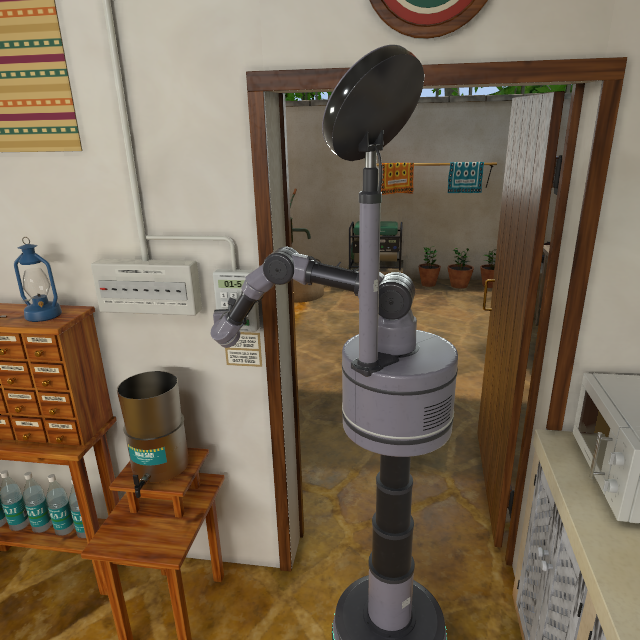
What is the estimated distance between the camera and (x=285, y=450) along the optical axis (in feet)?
7.380

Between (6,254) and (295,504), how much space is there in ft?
5.524

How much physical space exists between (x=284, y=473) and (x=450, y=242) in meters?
4.883

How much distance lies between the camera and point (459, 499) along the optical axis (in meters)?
2.914

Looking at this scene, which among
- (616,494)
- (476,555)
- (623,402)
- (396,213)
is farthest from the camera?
(396,213)

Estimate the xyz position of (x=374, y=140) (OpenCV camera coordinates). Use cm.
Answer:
(13.1, -43.1, 125.1)

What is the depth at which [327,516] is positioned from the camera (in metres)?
2.815

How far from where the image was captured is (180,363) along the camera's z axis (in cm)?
216.2

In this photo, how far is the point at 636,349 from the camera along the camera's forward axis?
1.843 m

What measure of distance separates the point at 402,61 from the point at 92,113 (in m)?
1.229

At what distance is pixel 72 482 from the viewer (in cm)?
228.2

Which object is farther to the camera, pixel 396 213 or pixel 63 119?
pixel 396 213

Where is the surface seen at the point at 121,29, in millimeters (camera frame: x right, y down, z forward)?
(-654, -957, 1715)

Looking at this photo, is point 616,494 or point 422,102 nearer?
point 616,494

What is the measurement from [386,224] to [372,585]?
4.863 m

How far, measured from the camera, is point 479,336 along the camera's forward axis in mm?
4988

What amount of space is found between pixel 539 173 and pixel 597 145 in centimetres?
37.3

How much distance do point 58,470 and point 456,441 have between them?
234.4cm

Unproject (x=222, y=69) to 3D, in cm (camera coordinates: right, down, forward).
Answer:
(-32.1, -82.4, 171.2)

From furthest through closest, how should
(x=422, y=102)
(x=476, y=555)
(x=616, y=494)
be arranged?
(x=422, y=102) → (x=476, y=555) → (x=616, y=494)

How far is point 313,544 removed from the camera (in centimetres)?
263.5

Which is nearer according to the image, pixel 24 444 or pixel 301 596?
pixel 24 444

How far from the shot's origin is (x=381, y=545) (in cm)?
176.1
